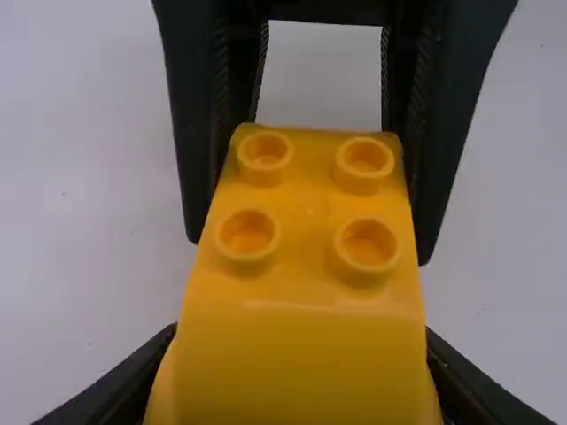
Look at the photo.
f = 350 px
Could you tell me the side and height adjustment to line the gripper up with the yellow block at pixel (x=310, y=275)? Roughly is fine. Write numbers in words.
right: zero centimetres and up: four centimetres

